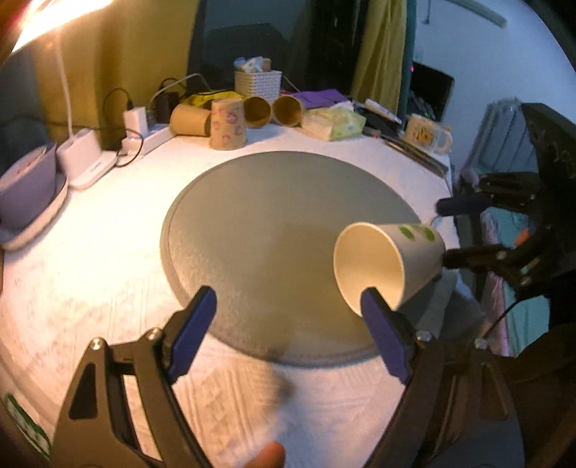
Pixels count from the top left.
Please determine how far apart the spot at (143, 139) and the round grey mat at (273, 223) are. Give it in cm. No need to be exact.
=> I get 31 centimetres.
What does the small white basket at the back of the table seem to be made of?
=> Probably plastic.
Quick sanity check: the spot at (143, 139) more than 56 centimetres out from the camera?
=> no
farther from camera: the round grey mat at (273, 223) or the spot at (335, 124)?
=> It's the spot at (335, 124).
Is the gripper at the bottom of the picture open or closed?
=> It looks open.
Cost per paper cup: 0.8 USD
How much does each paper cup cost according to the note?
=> Each paper cup costs 0.8 USD.
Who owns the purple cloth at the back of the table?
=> Can't tell from the photo.
